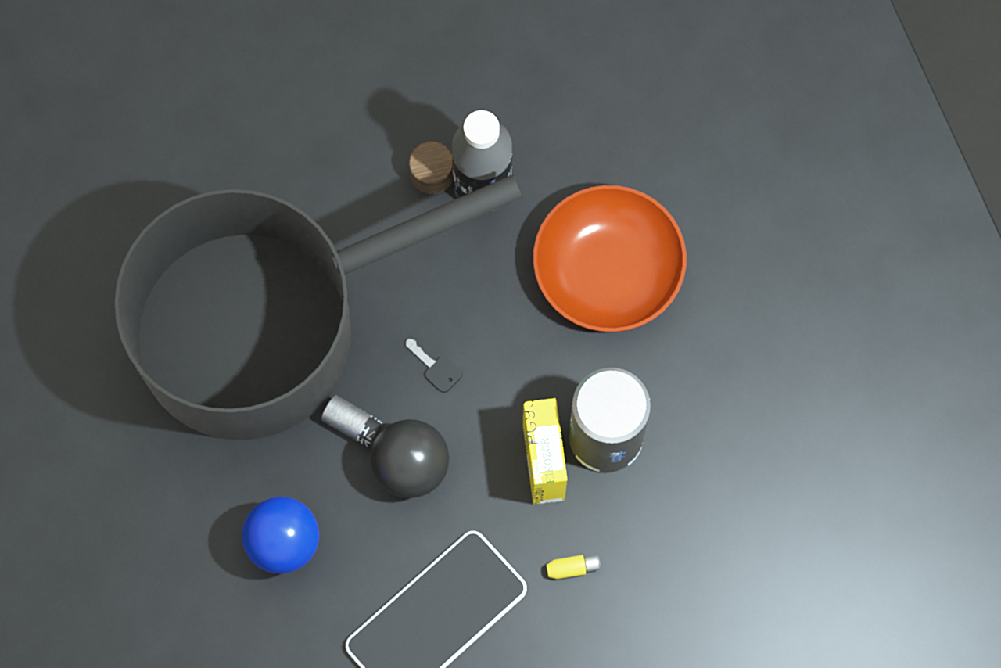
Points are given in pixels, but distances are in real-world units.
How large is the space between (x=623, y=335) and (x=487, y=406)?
0.139 meters

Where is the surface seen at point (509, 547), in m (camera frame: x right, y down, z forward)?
(0.008, 0.188, 2.299)

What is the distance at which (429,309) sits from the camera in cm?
235.8

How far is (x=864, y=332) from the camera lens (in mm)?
2352

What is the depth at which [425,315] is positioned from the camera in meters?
2.356

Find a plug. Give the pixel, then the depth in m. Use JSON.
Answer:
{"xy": [572, 566], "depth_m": 2.277}

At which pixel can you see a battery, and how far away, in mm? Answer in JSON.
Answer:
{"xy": [352, 421], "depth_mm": 2303}

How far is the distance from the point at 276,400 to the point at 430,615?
0.236 meters

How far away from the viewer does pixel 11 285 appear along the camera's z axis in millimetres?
2364

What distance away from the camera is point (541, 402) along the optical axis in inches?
88.45

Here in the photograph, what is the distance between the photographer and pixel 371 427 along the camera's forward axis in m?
2.301

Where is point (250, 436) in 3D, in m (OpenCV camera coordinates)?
(-0.222, 0.091, 2.312)

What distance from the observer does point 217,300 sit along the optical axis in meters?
2.356

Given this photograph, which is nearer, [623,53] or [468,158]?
[468,158]

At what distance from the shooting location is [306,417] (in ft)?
7.627

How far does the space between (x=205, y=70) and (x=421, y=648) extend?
1.899 ft

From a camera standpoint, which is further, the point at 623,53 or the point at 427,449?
the point at 623,53

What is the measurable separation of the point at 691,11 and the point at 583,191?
220 mm
